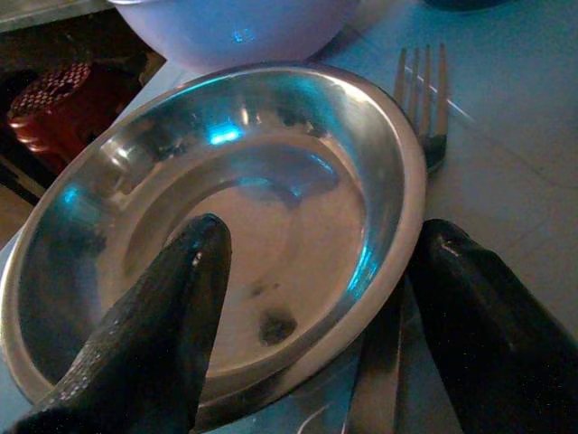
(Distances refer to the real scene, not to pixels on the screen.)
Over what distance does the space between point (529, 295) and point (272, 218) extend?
97mm

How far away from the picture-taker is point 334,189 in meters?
0.140

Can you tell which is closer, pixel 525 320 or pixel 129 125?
pixel 525 320

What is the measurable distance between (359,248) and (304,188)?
3.9 centimetres

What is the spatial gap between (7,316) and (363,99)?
5.19 inches

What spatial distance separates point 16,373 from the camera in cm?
10.2

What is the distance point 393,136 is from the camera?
0.109 meters

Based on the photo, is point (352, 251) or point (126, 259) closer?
point (352, 251)

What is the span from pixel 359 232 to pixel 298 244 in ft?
0.076

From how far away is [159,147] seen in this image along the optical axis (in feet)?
0.561

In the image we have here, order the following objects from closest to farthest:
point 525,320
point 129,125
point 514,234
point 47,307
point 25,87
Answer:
point 525,320
point 514,234
point 47,307
point 129,125
point 25,87

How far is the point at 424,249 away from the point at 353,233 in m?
0.042

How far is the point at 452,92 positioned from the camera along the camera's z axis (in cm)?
14.6

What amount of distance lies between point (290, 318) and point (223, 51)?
4.56 inches

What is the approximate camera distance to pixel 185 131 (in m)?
0.171

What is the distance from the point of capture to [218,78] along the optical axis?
153mm

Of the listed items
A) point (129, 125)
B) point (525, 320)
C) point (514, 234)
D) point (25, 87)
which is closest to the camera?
point (525, 320)

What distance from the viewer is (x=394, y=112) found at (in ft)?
0.368

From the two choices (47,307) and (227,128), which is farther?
(227,128)

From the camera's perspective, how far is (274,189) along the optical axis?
0.155 metres

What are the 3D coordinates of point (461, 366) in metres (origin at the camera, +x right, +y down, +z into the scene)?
(0.035, 0.031, 0.073)

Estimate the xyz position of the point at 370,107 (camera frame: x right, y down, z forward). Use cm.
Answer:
(2.6, -3.4, 11.7)

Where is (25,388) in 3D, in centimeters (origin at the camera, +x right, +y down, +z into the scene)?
(-7.3, 4.8, 10.0)
